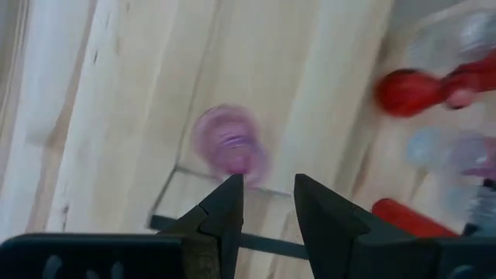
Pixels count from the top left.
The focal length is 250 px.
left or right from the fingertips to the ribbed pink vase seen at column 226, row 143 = left
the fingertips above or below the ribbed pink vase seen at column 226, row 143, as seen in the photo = below
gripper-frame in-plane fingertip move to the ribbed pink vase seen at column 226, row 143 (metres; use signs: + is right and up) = [-0.04, -0.05]
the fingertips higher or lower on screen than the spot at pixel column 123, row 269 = higher
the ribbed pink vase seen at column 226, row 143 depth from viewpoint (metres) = 0.30
